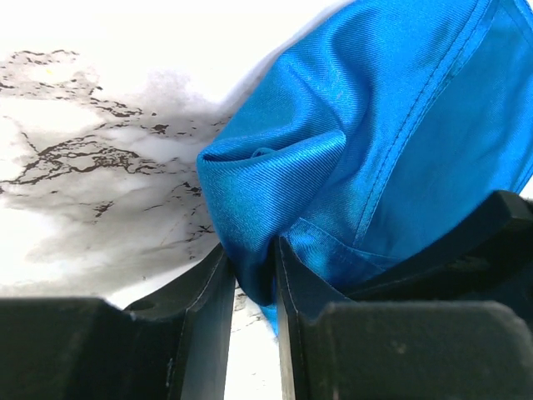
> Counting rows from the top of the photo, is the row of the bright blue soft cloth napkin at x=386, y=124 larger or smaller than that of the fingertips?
Smaller.
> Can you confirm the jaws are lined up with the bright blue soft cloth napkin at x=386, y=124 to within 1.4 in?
No.
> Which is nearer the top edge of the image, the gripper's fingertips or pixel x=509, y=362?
The gripper's fingertips.
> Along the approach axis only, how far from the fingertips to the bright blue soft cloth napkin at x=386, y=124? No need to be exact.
5 cm.
